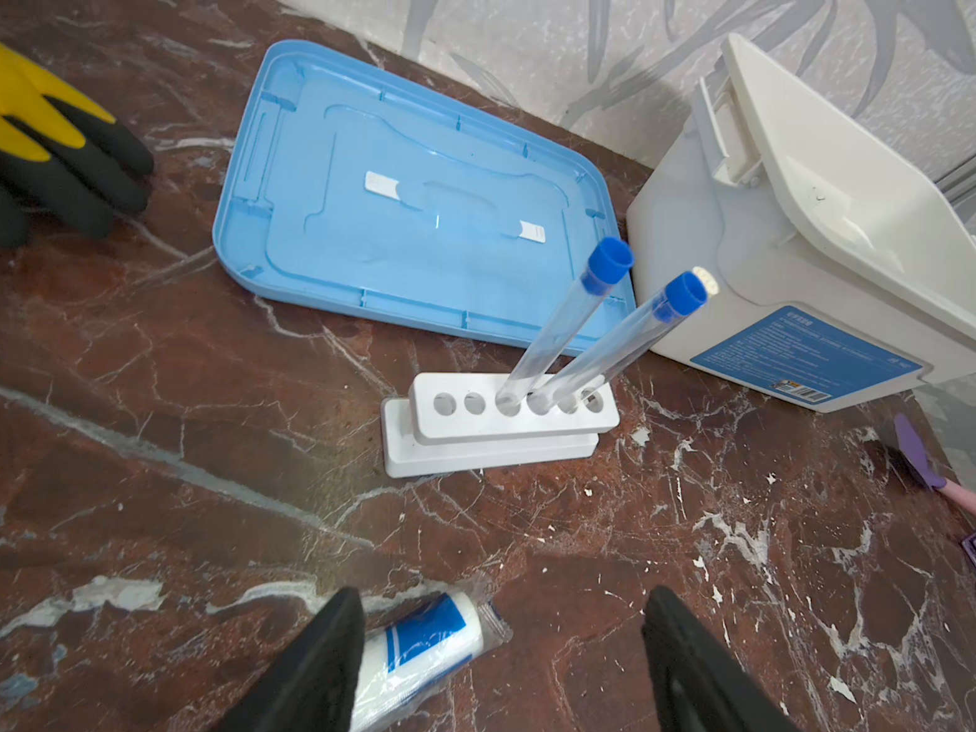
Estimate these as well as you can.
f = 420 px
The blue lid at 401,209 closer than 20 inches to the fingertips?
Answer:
yes
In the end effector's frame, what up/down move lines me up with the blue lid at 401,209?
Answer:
1.8 inches up
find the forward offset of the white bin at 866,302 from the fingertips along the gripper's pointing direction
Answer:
9.1 inches
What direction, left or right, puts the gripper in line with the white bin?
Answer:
right
